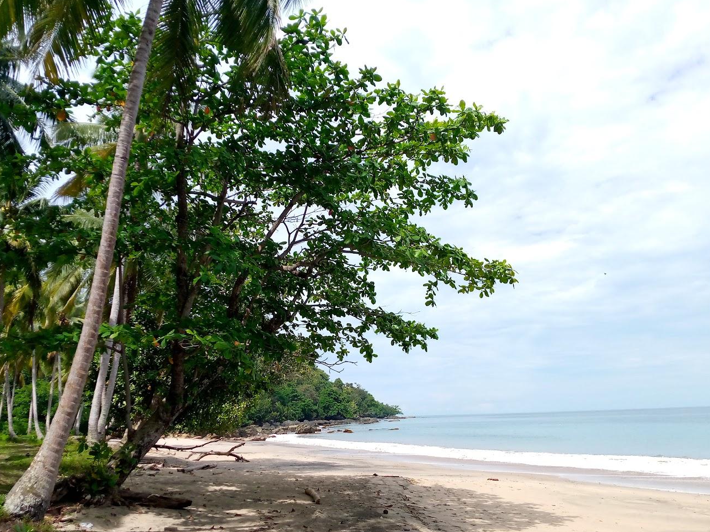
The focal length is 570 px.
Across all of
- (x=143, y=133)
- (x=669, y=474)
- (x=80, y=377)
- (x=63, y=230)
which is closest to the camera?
(x=80, y=377)

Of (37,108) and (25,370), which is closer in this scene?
(37,108)

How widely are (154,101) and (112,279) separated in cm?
1026

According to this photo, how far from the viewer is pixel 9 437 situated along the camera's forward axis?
24.1 meters

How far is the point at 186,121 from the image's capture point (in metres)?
8.36

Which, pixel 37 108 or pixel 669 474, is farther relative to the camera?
pixel 669 474

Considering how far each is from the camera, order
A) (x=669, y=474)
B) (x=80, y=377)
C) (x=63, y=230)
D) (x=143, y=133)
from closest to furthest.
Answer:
(x=80, y=377) → (x=63, y=230) → (x=143, y=133) → (x=669, y=474)

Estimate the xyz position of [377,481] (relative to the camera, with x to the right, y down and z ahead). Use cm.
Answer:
(55, 523, 1358)

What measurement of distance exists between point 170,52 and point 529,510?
33.7 feet

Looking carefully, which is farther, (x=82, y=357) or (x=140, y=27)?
(x=140, y=27)

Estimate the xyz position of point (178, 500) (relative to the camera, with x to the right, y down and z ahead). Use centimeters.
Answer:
(-273, 363, 854)

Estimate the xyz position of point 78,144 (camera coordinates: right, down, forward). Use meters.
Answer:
(-4.26, -1.87, 8.57)

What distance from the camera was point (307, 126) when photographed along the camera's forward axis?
815cm

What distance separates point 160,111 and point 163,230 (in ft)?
6.64

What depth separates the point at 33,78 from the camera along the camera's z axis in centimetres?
788

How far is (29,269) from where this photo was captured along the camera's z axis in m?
8.19

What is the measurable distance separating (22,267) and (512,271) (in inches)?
288

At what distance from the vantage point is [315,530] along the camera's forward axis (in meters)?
7.83

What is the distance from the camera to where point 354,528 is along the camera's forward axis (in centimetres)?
812

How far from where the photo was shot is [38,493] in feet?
19.9

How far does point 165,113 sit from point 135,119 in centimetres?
171

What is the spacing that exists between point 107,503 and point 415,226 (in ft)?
20.1

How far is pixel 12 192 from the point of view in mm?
14425
